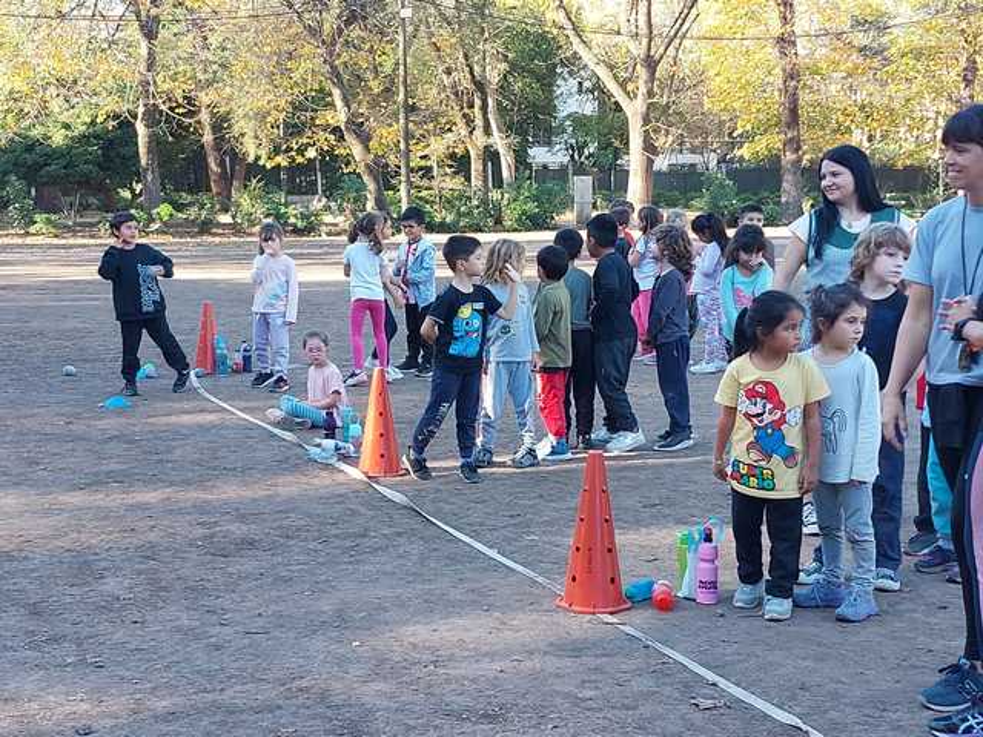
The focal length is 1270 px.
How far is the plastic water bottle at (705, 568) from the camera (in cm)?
600.0
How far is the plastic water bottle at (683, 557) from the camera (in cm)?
613.3
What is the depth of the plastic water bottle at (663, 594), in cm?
596.1
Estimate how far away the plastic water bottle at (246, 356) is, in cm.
1418.0
